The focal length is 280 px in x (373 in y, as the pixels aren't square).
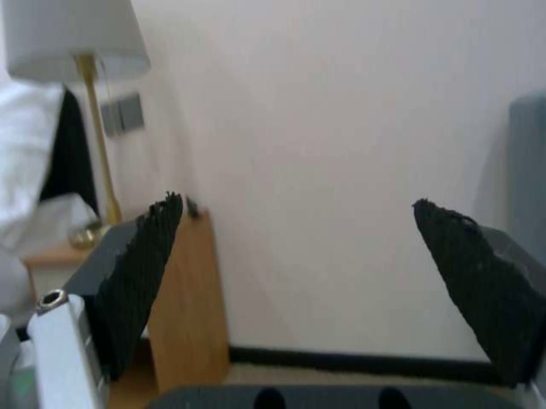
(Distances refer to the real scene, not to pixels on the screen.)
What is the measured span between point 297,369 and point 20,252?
2.907 feet

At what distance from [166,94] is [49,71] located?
312 millimetres

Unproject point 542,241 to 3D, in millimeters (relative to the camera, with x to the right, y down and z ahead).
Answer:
(530, 55, 541)

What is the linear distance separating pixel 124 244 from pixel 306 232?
0.781 m

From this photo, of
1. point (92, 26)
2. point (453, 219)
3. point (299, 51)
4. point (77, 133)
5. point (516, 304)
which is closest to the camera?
point (516, 304)

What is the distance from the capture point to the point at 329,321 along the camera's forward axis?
2.842 ft

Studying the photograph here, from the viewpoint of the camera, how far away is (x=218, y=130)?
893mm

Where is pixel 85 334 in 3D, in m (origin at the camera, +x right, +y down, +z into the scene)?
(-0.045, 0.024, 0.067)

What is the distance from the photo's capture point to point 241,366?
0.967 m

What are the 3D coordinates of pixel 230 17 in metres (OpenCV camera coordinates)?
(-0.127, -0.421, 0.825)

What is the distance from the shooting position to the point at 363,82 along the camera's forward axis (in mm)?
735

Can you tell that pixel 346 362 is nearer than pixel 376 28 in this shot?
No

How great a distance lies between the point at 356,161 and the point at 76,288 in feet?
2.508

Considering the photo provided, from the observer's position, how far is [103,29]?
0.647m

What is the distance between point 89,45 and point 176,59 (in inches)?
12.08

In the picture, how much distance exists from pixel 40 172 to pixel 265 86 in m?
0.774

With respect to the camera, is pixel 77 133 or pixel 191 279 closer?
pixel 191 279

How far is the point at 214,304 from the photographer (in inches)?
36.00

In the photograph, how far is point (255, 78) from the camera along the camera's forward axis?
82.9 centimetres

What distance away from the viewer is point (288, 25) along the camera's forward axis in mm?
776

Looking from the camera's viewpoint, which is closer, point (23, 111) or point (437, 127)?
point (437, 127)

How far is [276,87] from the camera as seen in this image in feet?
2.670

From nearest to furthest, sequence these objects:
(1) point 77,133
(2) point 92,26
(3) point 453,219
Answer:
(3) point 453,219
(2) point 92,26
(1) point 77,133
